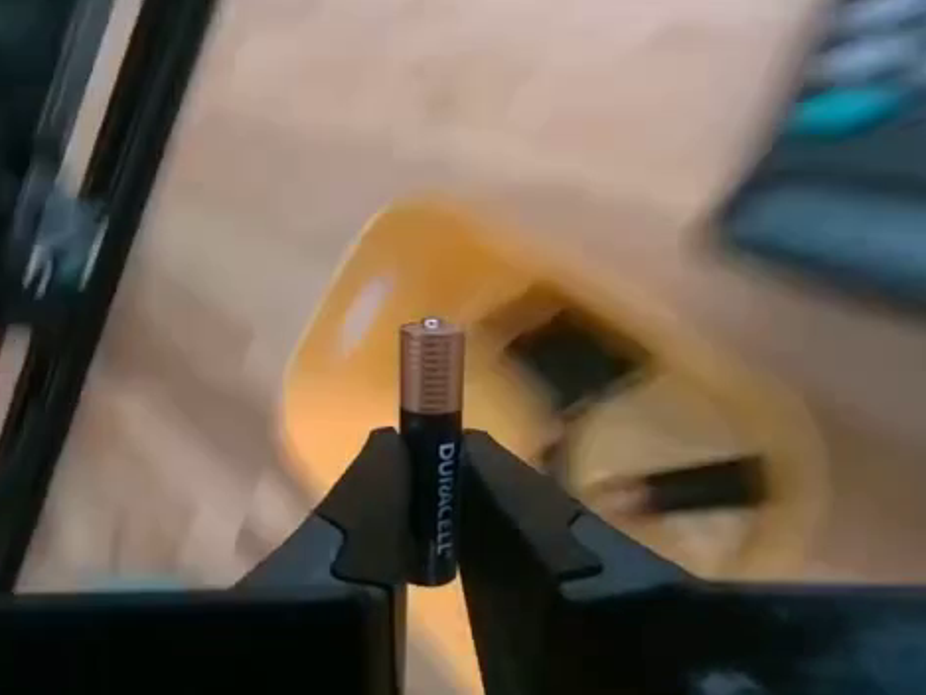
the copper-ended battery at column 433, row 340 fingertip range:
2.4 cm
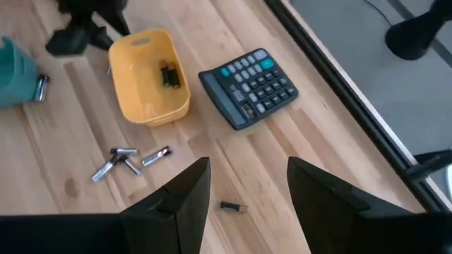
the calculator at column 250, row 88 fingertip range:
29.7 cm
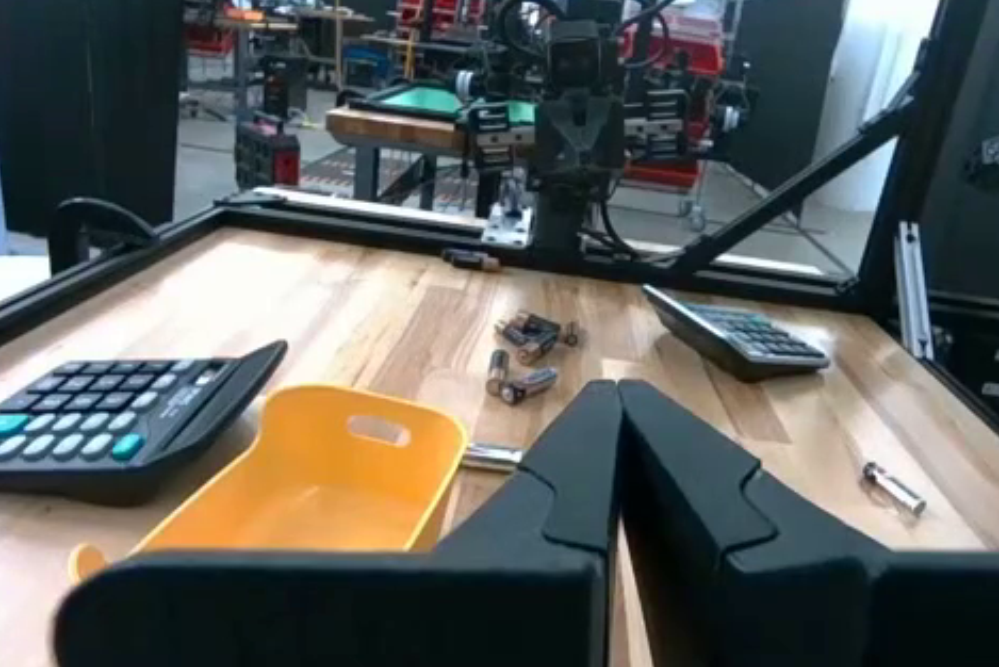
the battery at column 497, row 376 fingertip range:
41.1 cm
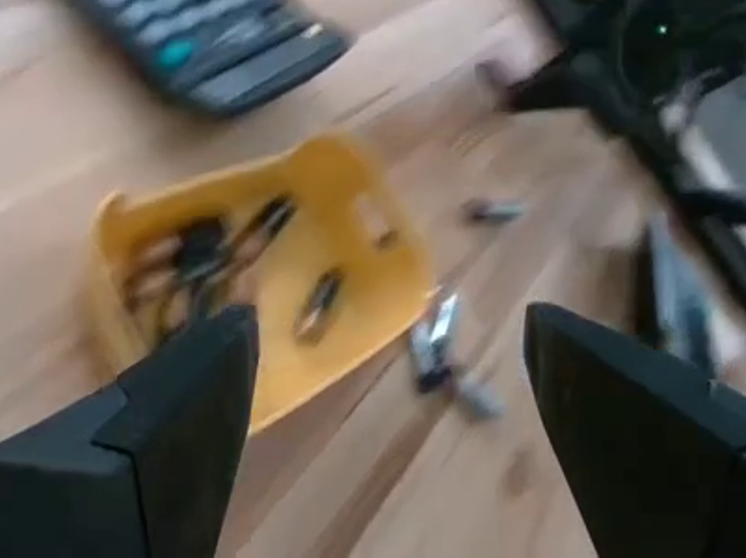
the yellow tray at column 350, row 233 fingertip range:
22.2 cm
